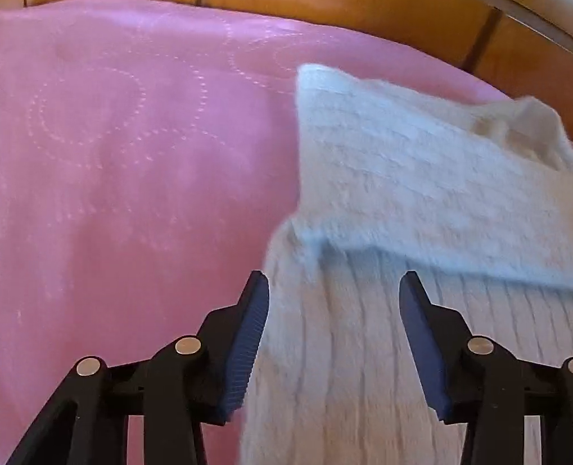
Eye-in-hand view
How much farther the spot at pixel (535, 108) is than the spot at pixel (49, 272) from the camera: 0.12 m.
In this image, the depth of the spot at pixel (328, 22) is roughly 0.40 m.
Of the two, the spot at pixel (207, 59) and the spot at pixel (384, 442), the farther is the spot at pixel (207, 59).
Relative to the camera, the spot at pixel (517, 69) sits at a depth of 0.38 m.
